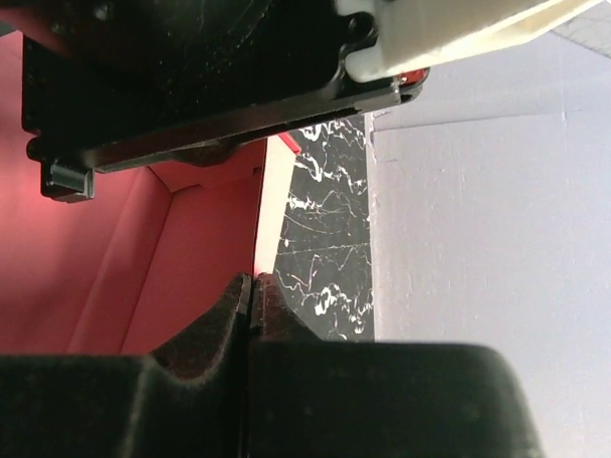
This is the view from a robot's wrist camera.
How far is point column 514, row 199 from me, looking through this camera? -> 56 centimeters
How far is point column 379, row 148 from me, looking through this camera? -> 62 centimeters
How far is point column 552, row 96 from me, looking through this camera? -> 54 centimeters
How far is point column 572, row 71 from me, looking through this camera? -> 53 centimeters
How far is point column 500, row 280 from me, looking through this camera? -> 56 centimeters
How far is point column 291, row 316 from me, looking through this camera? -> 10 centimeters
